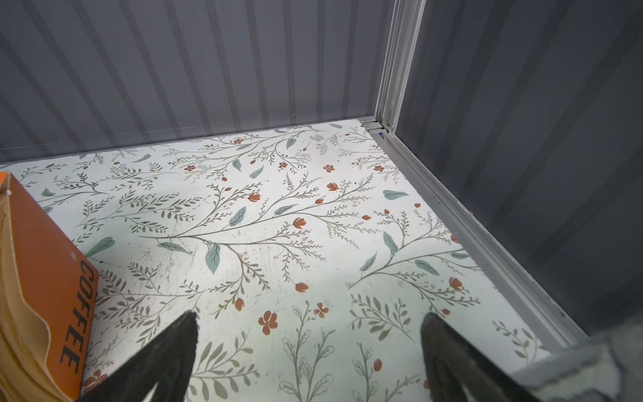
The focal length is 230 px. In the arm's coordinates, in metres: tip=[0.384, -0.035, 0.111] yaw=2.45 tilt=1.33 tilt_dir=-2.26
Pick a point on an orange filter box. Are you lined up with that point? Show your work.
Orange filter box: pixel (52, 278)
Where the gripper would land if lowered straight down: (308, 388)
Gap right in the picture ≈ -0.177 m
Gap up in the picture ≈ 0.046 m
Picture right, in the arm's axes = (cos(yaw), sin(yaw)) = (cos(2.45), sin(2.45)) = (-0.770, 0.638)
Picture up, in the arm's axes = (-sin(yaw), cos(yaw)) = (-0.638, -0.770)
Move = gap right × picture right + gap up × picture up = -0.177 × (-0.770, 0.638) + 0.046 × (-0.638, -0.770) = (0.107, -0.148) m
Goal = tip + move = (0.384, -0.035) + (0.107, -0.148) = (0.491, -0.183) m
Distance to move = √(0.107² + (-0.148)²) = 0.183 m
Lined up (within 0.02 m)? 0.183 ≥ 0.02, so no
